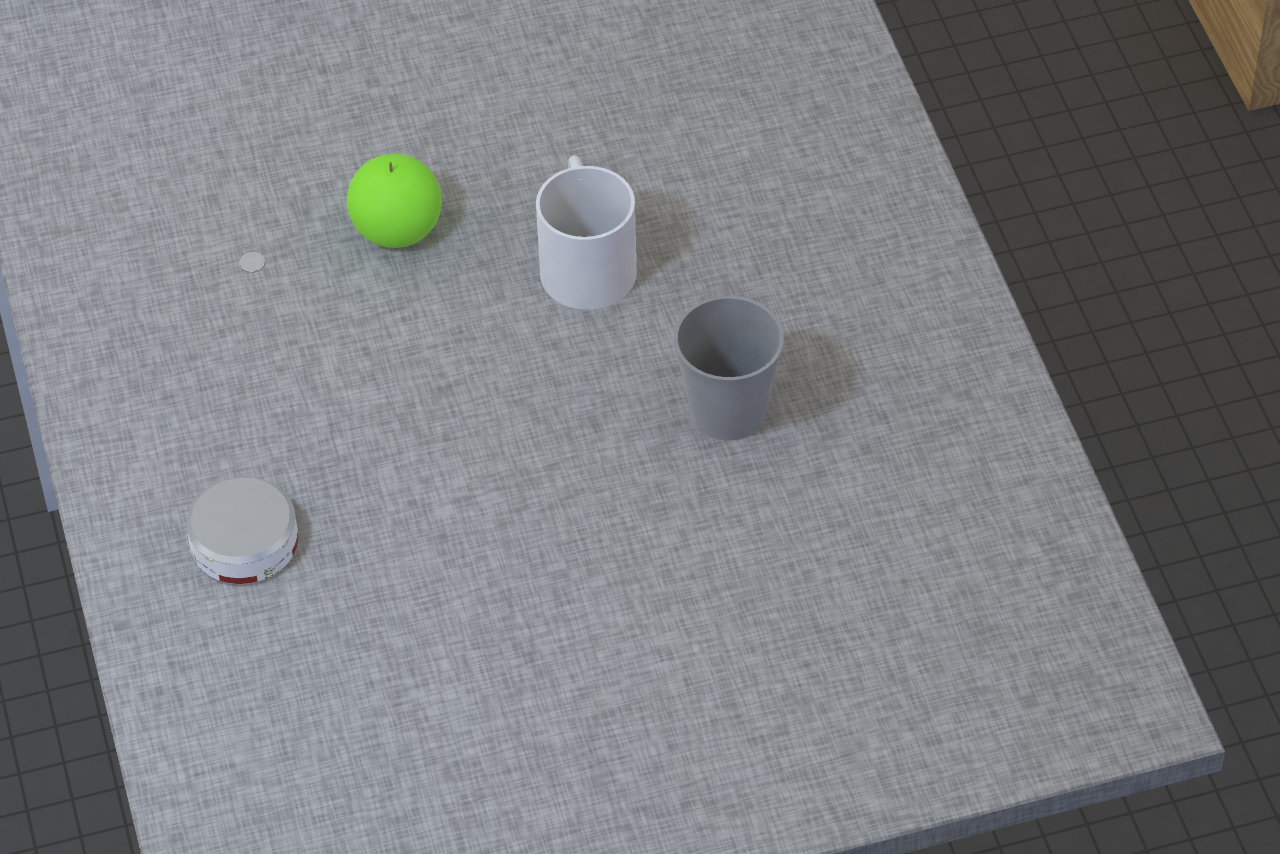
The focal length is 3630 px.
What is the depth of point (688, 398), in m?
2.898
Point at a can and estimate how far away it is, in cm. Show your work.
Pixel: (242, 530)
Edges: (188, 539), (295, 521)
Apparent size = √((295 - 188)² + (539 - 521)²) = 109 px
Real size ≈ 8.3 cm
Depth = focal length · real size / apparent size = 3630 · 8.3 / 109 = 276.4 cm
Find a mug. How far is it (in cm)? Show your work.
Pixel: (586, 236)
Edges: (584, 166), (589, 308)
Apparent size = √((589 - 584)² + (308 - 166)²) = 142 px
Real size ≈ 11.8 cm
Depth = focal length · real size / apparent size = 3630 · 11.8 / 142 = 301.6 cm
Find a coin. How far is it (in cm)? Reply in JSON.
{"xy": [252, 262], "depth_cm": 303.7}
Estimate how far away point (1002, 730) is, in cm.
273.7
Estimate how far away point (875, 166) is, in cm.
309.5
